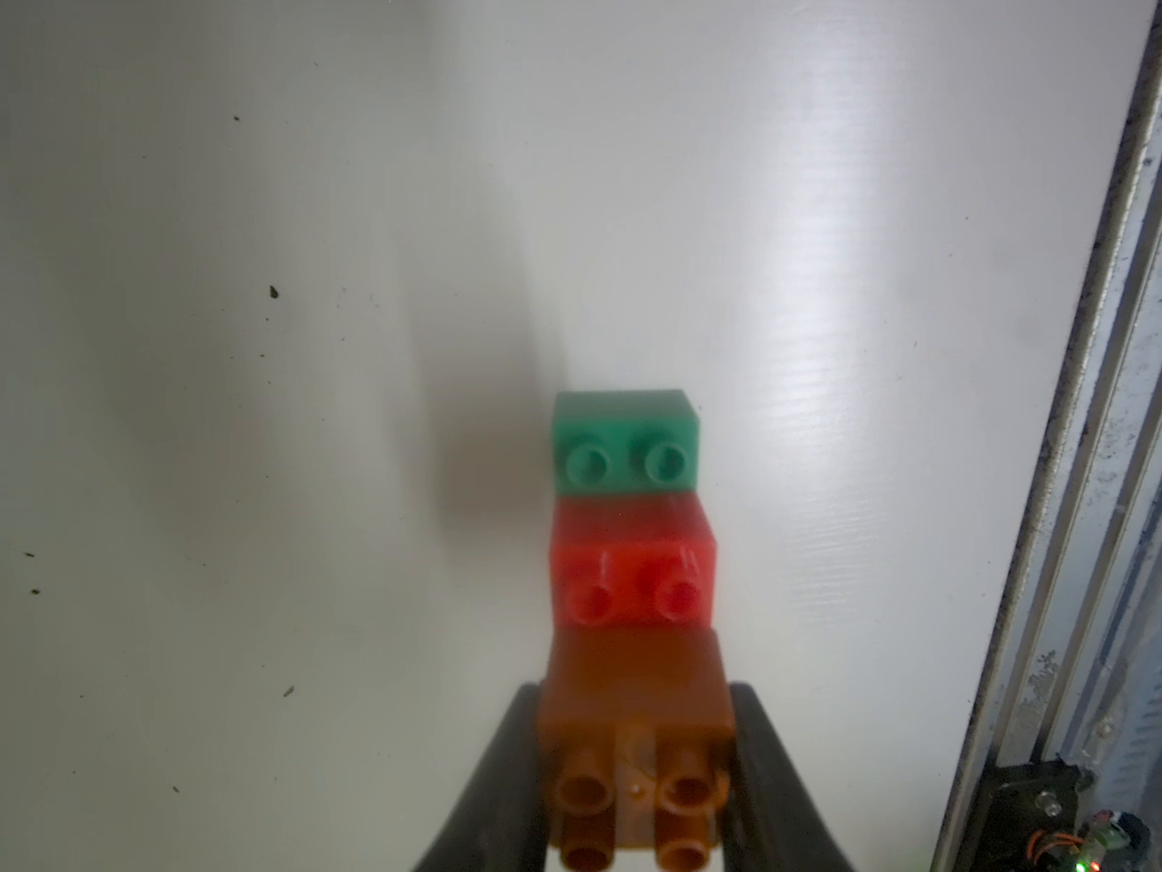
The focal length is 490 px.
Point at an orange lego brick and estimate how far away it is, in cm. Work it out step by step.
Location: (635, 716)
Opposite edges: (541, 749), (732, 749)
Size in the image = 732 - 541 = 191 px
True size ≈ 3.0 cm
Distance = focal length × true size / size in the image = 490 × 3.0 / 191 = 7.7 cm
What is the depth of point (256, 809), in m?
0.254
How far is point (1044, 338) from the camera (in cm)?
20.5
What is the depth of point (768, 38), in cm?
15.5
